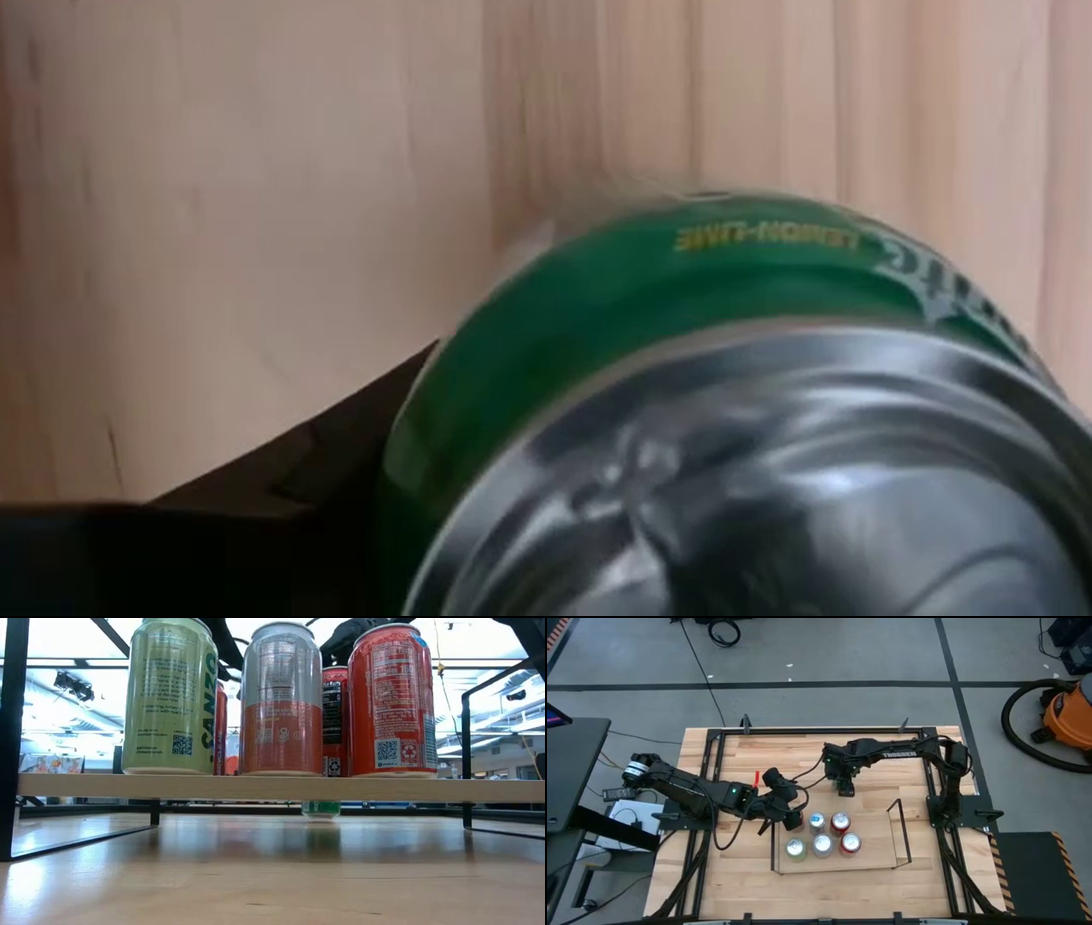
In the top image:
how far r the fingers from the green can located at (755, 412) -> 2.3 in
